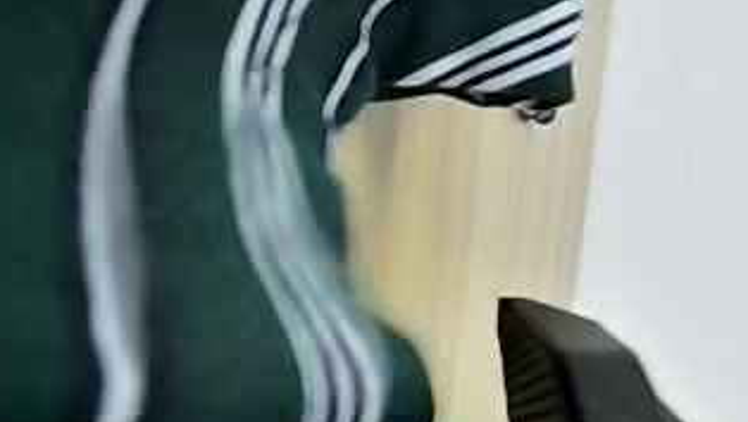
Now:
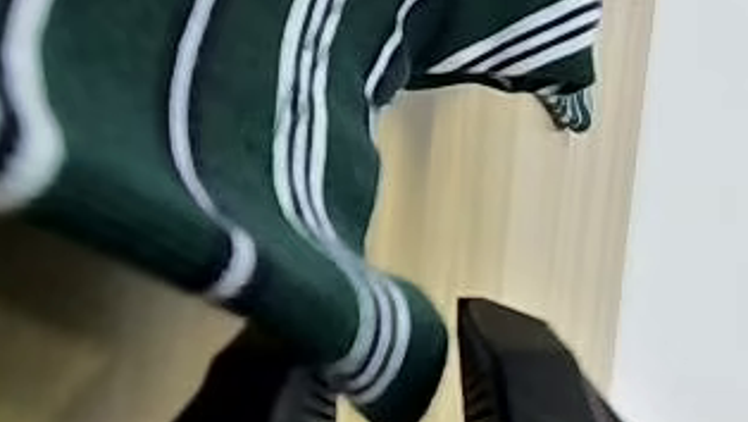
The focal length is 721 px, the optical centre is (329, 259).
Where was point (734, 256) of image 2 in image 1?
[673, 250]
